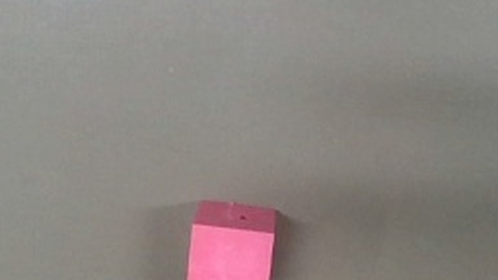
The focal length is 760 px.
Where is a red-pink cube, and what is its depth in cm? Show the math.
Pixel: (234, 236)
Opposite edges: (189, 249), (270, 258)
Apparent span = √((270 − 189)² + (258 − 249)²) = 81 px
Actual span ≈ 5.9 cm
Depth = focal length × actual span / apparent span = 760 × 5.9 / 81 = 55.4 cm
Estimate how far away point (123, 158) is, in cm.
59.6
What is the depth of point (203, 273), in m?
0.548
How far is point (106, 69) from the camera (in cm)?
58.5
